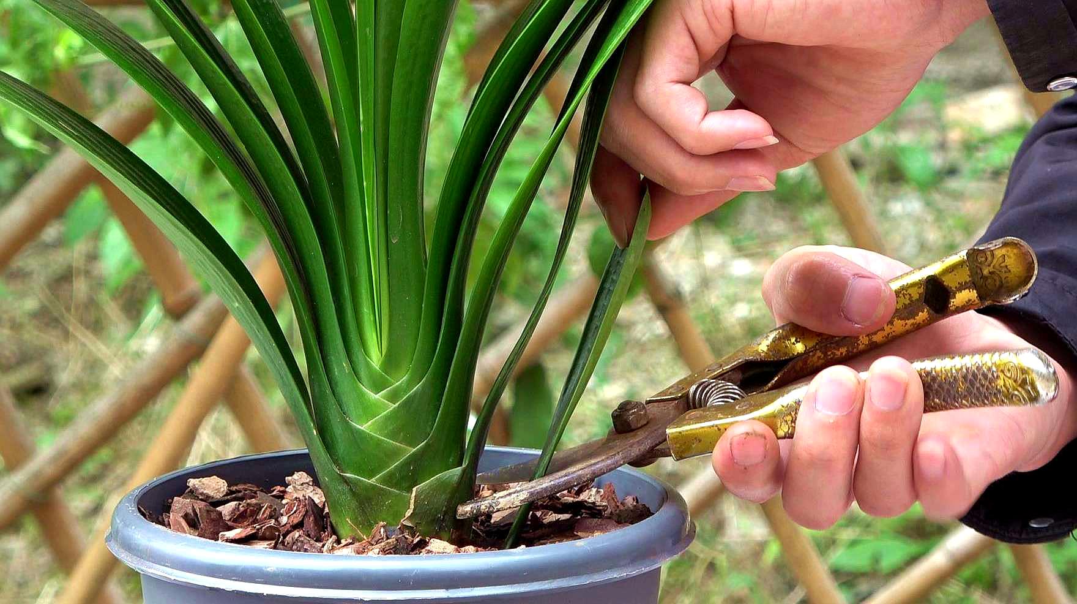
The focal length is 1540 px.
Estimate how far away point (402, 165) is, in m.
0.510
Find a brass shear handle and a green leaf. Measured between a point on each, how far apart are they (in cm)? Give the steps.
Brass shear handle: at (934, 374), depth ≈ 48.0 cm
Green leaf: at (589, 345), depth ≈ 51.9 cm
Offset across the image ≈ 10.7 cm
Depth offset = 51.9 − 48.0 = 3.9 cm
Distance = √(offset across the image² + depth offset²) = √(10.7² + 3.9²) = 11.4 cm
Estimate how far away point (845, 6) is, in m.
0.525
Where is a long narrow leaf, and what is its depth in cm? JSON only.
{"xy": [558, 256], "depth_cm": 52.4}
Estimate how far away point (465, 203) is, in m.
0.518
